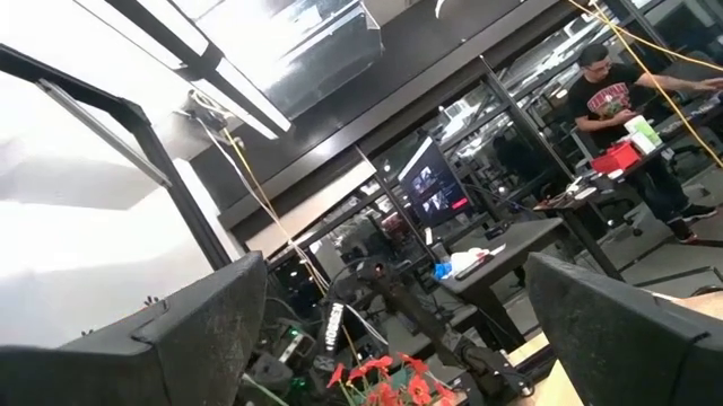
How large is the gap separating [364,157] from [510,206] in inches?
58.22

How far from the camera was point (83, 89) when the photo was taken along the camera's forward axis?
78.9cm

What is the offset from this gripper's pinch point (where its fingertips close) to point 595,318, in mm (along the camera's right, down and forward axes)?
(39, 6, -30)

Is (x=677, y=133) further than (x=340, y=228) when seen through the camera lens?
No

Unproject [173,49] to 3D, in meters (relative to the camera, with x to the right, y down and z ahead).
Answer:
(-0.837, -0.665, 1.551)

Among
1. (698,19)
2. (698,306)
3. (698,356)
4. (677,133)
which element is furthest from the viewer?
(698,19)

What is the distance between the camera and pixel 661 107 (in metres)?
3.097

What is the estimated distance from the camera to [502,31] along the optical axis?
3384mm

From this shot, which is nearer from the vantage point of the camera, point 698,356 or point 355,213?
point 698,356

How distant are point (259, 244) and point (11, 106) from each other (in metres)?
2.072

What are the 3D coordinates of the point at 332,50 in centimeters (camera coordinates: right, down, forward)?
(-31.2, -133.1, 314.8)

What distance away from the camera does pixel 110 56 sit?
252.9 cm

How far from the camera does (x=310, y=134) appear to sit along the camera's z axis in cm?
357.0

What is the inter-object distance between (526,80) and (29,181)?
416.5 cm

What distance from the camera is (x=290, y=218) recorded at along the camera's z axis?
11.904 feet

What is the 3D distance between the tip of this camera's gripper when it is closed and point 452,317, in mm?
1266

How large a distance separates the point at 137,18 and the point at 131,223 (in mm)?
2533

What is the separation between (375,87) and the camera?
11.511 feet

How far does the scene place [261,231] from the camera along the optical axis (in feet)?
12.046

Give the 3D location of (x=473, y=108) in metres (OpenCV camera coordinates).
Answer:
(1.021, -0.928, 3.550)

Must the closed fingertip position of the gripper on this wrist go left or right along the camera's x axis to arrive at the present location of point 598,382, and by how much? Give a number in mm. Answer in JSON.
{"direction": "right", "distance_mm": 39}

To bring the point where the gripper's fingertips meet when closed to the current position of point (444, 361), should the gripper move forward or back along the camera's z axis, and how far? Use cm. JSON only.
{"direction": "forward", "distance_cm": 67.6}

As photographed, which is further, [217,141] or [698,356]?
[217,141]

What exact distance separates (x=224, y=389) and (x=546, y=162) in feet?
12.549

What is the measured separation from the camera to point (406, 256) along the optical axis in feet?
11.838

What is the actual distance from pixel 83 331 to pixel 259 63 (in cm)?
222.0

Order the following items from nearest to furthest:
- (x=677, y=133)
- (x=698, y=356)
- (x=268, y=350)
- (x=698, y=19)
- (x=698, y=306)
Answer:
1. (x=698, y=356)
2. (x=698, y=306)
3. (x=268, y=350)
4. (x=677, y=133)
5. (x=698, y=19)
